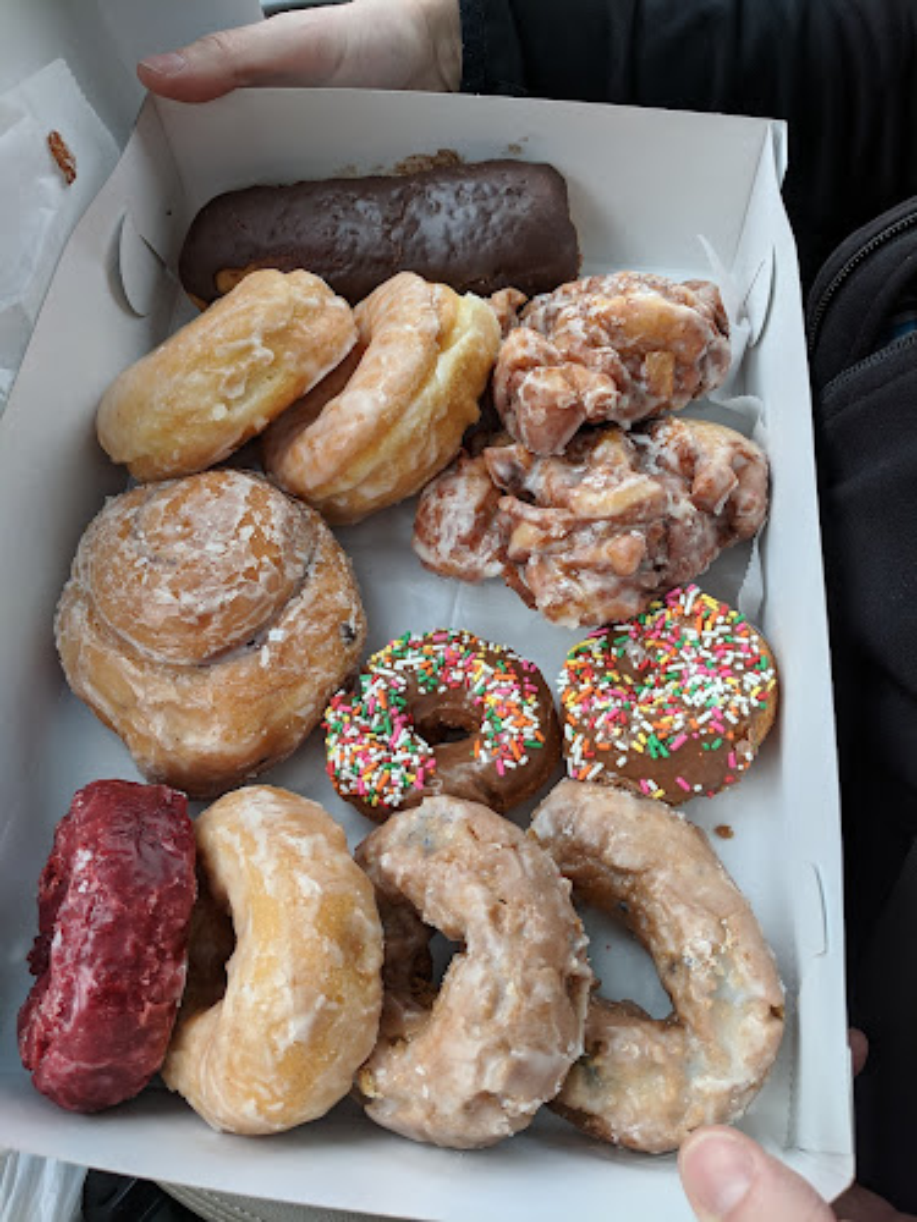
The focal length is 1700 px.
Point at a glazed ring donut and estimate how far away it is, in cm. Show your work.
Location: (688, 961)
Opposite edges: (629, 795), (693, 1127)
Apparent span = √((693 − 629)² + (1127 − 795)²) = 338 px
True span ≈ 8.8 cm
Distance = focal length × true span ÷ apparent span = 1700 × 8.8 ÷ 338 = 44.3 cm
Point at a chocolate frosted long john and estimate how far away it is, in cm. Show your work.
Location: (394, 230)
Opposite edges: (184, 245), (570, 221)
Apparent span = √((570 − 184)² + (245 − 221)²) = 387 px
True span ≈ 12.4 cm
Distance = focal length × true span ÷ apparent span = 1700 × 12.4 ÷ 387 = 54.5 cm
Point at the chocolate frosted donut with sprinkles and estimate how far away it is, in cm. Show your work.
Location: (441, 727)
Opposite edges: (326, 741), (556, 712)
Apparent span = √((556 − 326)² + (741 − 712)²) = 232 px
True span ≈ 6.6 cm
Distance = focal length × true span ÷ apparent span = 1700 × 6.6 ÷ 232 = 48.4 cm
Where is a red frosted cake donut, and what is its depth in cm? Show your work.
Location: (108, 944)
Opposite edges: (79, 1110), (138, 785)
Apparent span = √((138 − 79)² + (1110 − 785)²) = 330 px
True span ≈ 8.3 cm
Distance = focal length × true span ÷ apparent span = 1700 × 8.3 ÷ 330 = 42.8 cm
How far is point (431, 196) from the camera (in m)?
0.54
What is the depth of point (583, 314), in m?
0.50
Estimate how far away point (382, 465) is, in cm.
50.2
